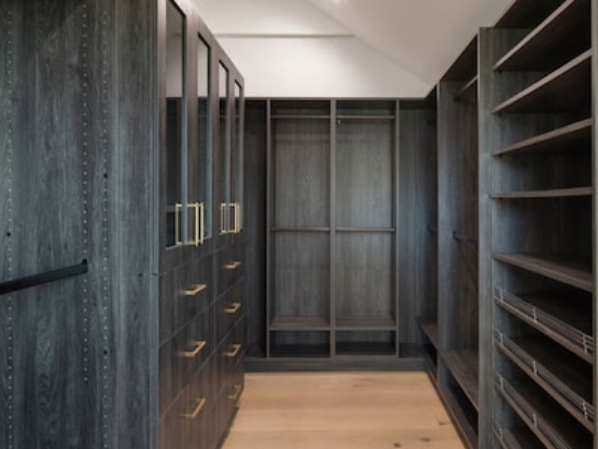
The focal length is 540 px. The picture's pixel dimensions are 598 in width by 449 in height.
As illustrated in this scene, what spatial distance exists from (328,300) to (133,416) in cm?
275

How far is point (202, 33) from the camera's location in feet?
7.57

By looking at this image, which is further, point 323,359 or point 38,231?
point 323,359

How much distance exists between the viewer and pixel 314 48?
4.32 meters

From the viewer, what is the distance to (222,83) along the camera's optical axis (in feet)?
9.08

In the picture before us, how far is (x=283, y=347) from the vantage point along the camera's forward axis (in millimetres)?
4258

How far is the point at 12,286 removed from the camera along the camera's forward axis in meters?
1.32

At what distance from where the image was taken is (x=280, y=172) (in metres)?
4.36

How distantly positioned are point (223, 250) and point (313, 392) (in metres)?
1.35

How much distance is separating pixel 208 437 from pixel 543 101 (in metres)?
2.01

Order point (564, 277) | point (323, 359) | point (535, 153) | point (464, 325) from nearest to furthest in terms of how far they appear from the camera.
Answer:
point (564, 277), point (535, 153), point (464, 325), point (323, 359)

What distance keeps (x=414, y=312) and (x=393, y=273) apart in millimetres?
360

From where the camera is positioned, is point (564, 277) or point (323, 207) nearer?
point (564, 277)

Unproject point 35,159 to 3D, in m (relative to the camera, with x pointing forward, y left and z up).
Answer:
(1.67, 0.80, 0.20)

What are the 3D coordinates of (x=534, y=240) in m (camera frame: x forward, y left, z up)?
(2.39, -1.06, -0.07)

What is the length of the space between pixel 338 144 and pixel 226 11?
1368 millimetres

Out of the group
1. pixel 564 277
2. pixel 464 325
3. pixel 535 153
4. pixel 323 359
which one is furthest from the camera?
pixel 323 359

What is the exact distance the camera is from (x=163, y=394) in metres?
1.75

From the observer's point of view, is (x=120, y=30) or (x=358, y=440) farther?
(x=358, y=440)

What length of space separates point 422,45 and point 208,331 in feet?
7.74

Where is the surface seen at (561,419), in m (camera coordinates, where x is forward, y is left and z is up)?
(1.87, -0.94, -0.70)

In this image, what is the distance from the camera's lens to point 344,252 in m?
4.36

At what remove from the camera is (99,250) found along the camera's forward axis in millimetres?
1674
